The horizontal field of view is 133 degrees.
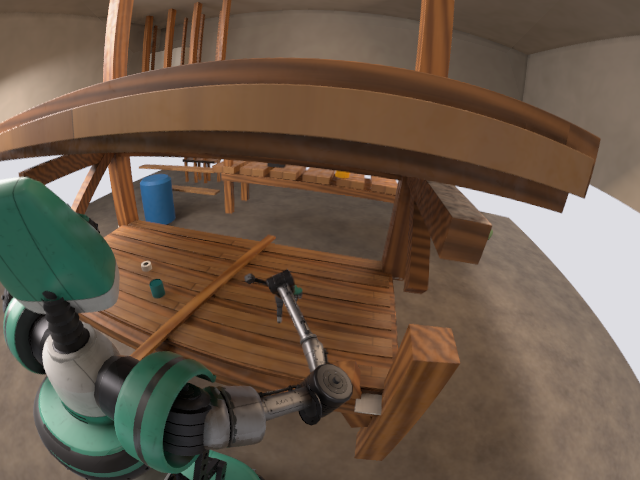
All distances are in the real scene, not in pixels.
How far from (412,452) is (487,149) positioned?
159.5cm

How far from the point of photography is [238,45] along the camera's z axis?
3.114 metres

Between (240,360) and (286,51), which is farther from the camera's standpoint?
(286,51)

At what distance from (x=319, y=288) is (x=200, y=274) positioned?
54.7 cm

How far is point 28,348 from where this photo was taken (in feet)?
0.993

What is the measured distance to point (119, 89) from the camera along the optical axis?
15.51 inches

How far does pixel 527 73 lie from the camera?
2542 millimetres

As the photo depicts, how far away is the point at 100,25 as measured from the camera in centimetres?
195.1

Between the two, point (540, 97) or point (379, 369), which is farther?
point (540, 97)

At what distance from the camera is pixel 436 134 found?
0.323 metres

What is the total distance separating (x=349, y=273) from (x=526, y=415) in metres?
1.692

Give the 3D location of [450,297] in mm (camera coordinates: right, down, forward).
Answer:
(1290, 568, 2487)

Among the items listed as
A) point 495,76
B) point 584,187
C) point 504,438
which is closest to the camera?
point 584,187

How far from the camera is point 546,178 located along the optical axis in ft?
1.019

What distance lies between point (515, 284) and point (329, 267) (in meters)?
2.758

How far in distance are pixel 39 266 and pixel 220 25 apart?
3.423 meters

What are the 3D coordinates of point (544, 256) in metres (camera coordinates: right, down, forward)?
(3.699, 0.272, 3.503)

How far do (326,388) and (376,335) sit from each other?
0.532 metres

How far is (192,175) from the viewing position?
5.384 m

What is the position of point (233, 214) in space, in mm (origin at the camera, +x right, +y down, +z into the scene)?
(-1217, -359, 3752)

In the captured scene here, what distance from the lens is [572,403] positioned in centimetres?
125.3

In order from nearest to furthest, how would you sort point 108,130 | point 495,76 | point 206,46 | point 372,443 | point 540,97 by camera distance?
point 108,130
point 372,443
point 540,97
point 495,76
point 206,46

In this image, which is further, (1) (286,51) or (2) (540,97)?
(1) (286,51)
